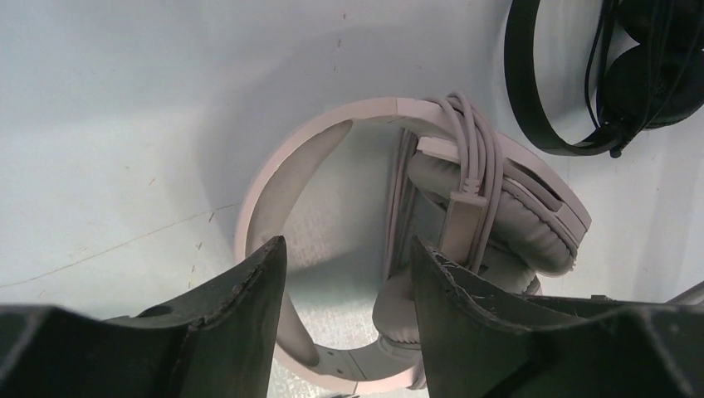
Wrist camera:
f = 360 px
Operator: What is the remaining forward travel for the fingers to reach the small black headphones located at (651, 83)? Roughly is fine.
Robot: Projected onto the approach axis, the distance from the fingertips to the small black headphones located at (651, 83) comes to 15 centimetres.
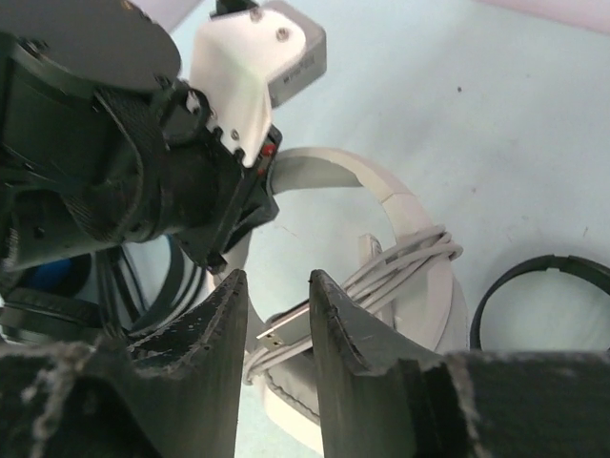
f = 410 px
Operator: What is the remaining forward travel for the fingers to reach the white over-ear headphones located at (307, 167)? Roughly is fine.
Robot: Projected onto the approach axis, the distance from the fingertips to the white over-ear headphones located at (307, 167) comes to 12 centimetres.
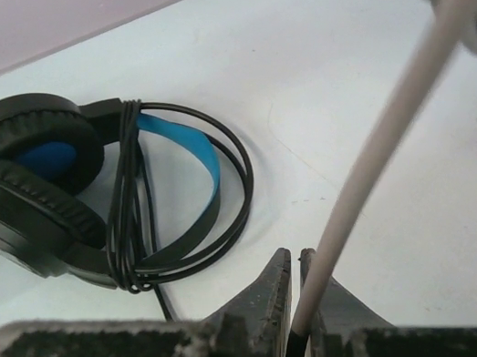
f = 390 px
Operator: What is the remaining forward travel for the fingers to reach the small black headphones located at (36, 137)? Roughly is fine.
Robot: Projected onto the approach axis, the distance from the fingertips to the small black headphones located at (36, 137) comes to 15 centimetres.
